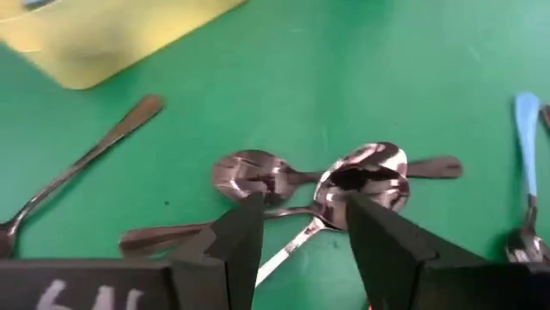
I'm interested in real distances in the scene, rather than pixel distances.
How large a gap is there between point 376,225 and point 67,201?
0.18 meters

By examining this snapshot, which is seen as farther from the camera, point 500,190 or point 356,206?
point 500,190

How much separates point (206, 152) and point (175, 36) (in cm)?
11.9

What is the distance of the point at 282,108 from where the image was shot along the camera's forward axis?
0.21 metres

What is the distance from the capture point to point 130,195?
0.575ft

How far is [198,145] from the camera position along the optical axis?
19.5 centimetres

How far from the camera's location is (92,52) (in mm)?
198

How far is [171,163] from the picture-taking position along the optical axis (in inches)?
7.37

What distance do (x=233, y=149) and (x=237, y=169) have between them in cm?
2.2

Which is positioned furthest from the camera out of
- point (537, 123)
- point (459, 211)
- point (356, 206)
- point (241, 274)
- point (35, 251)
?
point (537, 123)

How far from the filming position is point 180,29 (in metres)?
0.24

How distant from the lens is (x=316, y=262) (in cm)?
16.6

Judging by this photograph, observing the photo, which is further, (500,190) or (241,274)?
(500,190)

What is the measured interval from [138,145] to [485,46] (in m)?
0.31

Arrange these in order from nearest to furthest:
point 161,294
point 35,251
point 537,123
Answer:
point 161,294 → point 35,251 → point 537,123

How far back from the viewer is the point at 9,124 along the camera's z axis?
0.19 meters

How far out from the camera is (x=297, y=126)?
8.12 inches

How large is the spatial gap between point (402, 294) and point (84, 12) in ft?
0.75

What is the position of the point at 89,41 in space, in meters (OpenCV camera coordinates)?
(-0.131, -0.080, 0.192)

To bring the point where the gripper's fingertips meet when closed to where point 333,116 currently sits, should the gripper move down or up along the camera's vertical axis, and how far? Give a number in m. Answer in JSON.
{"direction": "up", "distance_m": 0.049}

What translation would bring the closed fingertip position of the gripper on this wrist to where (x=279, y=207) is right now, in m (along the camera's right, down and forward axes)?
(-0.009, 0.014, 0.069)

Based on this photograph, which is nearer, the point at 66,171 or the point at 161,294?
the point at 161,294

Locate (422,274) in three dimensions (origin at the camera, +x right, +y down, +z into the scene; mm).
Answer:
(32, 26, 62)

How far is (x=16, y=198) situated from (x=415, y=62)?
1.019 feet

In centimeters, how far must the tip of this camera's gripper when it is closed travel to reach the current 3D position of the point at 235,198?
7.2

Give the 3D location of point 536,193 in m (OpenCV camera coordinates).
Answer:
(0.183, 0.026, 0.195)

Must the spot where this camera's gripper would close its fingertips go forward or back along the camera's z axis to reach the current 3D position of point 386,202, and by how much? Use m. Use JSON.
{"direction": "forward", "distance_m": 0.056}
